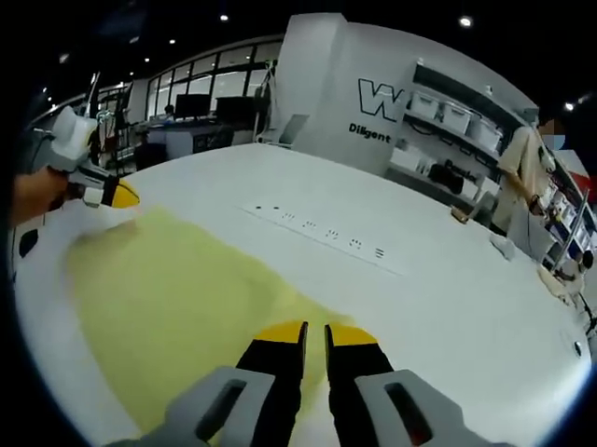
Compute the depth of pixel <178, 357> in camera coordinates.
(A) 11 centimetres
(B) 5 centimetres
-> A
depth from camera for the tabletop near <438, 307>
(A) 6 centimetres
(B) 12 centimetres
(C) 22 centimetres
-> C
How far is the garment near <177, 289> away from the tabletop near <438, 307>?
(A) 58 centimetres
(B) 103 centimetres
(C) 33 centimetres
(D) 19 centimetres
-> C
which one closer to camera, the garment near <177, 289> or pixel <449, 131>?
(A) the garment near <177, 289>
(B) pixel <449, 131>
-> A
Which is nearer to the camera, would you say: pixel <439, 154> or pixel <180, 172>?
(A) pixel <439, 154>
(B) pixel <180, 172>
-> B
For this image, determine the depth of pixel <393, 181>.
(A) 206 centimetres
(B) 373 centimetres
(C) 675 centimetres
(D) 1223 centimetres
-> A
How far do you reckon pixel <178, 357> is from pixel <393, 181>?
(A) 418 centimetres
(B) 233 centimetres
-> B
